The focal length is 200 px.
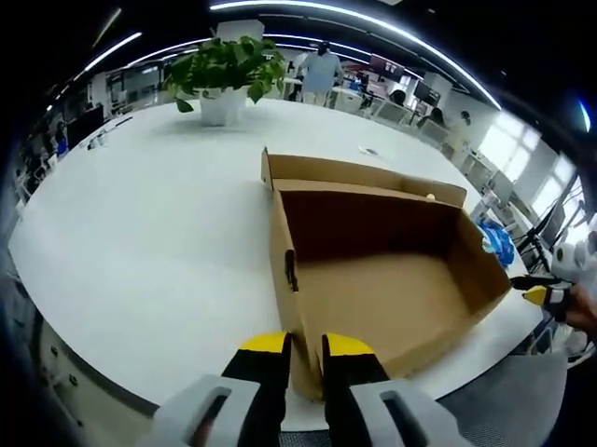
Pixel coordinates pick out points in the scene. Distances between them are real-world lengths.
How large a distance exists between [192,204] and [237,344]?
0.208m

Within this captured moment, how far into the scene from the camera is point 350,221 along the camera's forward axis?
8.07 inches

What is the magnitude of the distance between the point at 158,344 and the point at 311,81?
2875 millimetres

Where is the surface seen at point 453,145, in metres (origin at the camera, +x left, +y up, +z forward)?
(-2.565, 1.692, 2.406)

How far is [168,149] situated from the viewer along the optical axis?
35.1 cm

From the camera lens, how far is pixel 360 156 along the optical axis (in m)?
0.475

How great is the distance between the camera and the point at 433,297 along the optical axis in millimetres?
212

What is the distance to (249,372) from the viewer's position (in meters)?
0.065

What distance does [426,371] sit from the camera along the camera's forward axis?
161 millimetres

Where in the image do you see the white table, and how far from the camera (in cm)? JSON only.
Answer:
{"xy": [140, 214], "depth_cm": 22.0}

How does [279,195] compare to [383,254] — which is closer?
[279,195]

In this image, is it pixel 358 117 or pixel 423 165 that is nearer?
pixel 423 165

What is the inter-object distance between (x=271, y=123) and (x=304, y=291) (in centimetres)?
55.9

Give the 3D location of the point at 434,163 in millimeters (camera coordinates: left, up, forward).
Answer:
(-560, 348, 682)

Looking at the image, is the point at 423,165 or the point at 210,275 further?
the point at 423,165

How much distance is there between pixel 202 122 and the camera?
0.464 meters

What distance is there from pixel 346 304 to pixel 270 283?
0.268 ft

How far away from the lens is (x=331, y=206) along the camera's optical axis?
18.6 cm

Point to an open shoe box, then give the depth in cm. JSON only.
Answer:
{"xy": [372, 279], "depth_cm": 21.5}
